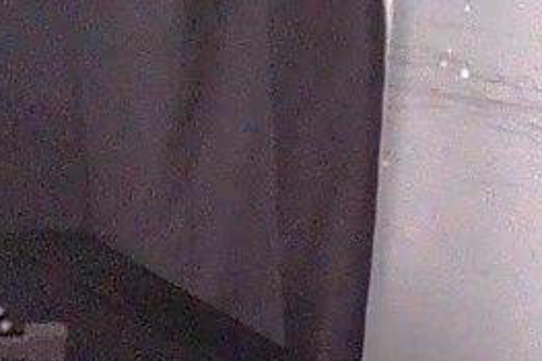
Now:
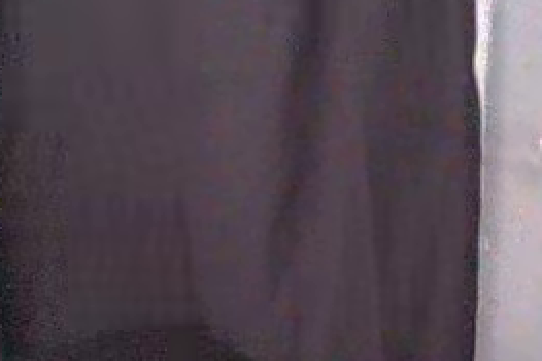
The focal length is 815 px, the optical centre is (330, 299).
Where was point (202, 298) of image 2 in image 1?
[97, 204]
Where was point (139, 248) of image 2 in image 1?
[30, 149]
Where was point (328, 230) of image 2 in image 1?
[228, 142]
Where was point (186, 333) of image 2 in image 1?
[78, 239]
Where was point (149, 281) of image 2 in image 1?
[40, 184]
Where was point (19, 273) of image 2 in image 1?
out of view
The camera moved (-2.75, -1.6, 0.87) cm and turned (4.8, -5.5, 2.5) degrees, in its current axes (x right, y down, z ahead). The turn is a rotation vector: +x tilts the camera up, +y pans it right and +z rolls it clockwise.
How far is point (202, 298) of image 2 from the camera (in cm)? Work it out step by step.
Match in image 1: (97, 204)
Lens distortion: small
Corrected for the turn = (97, 204) rotated by (-4.8, 5.5, -2.5) degrees = (178, 282)
Parallax in x = 178 − 202 = -24 px
Pixels from centre = 178 − 330 = -152 px
Depth = (focal length × move right − pixels from centre × move ahead) / parallax = (815 × (-2.75) − (-152) × 0.87) / (-24) = (-2241.25 − (-132.24)) / (-24) = -2109.01 / (-24) = 87.9 cm
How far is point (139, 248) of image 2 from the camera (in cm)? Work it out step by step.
Match in image 1: (30, 149)
Lens distortion: small
Corrected for the turn = (30, 149) rotated by (-4.8, 5.5, -2.5) degrees = (114, 233)
Parallax in x = 114 − 139 = -25 px
Pixels from centre = 114 − 330 = -216 px
Depth = (focal length × move right − pixels from centre × move ahead) / parallax = (815 × (-2.75) − (-216) × 0.87) / (-25) = (-2241.25 − (-187.92)) / (-25) = -2053.33 / (-25) = 82.1 cm
